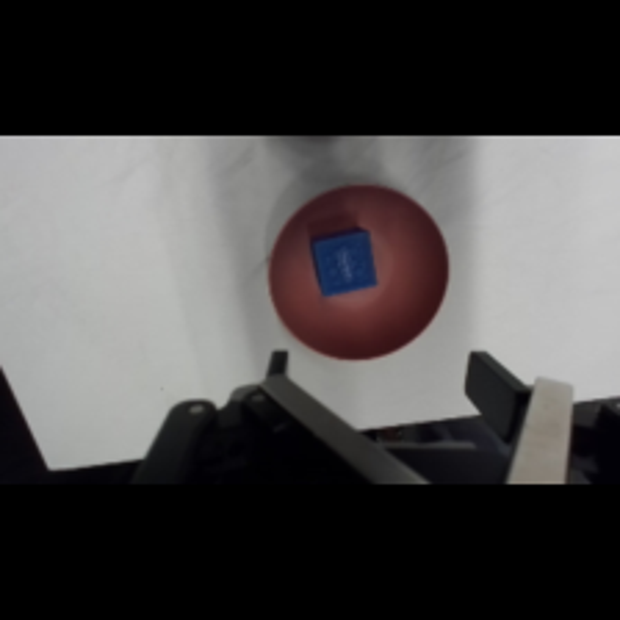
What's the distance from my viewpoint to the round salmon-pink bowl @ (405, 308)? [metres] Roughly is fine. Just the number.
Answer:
0.37
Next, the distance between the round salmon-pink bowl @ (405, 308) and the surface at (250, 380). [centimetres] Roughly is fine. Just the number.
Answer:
21
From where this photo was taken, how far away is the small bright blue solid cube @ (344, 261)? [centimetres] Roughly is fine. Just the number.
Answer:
35
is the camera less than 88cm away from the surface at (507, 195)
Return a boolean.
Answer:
true
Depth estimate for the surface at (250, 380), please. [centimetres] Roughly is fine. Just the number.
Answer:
42
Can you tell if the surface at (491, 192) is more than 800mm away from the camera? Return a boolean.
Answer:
false
